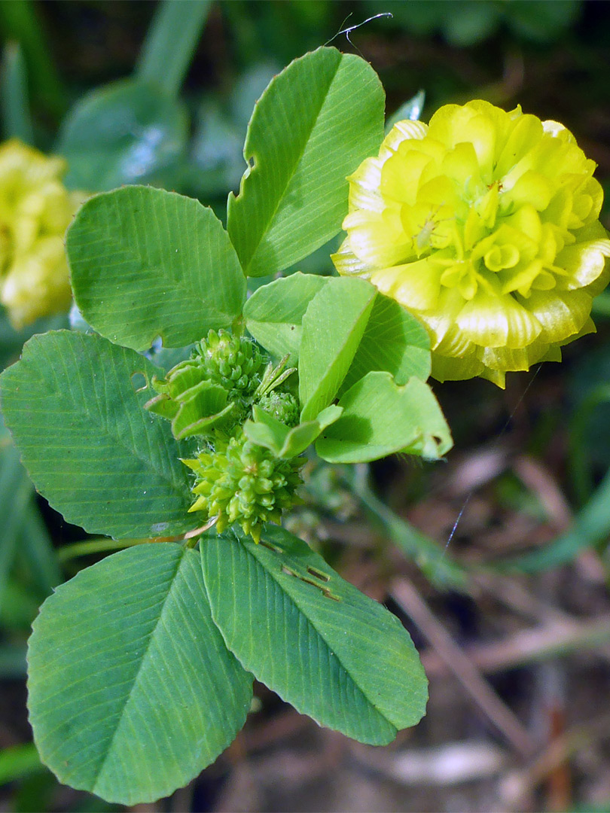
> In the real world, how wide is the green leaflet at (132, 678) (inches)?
0.4
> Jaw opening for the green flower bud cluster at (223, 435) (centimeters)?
0.6
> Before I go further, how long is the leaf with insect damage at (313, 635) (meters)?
0.014
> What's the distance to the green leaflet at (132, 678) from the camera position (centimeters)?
5.4
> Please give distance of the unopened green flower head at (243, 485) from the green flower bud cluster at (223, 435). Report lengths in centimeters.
0.3
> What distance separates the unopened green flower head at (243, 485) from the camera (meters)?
0.053
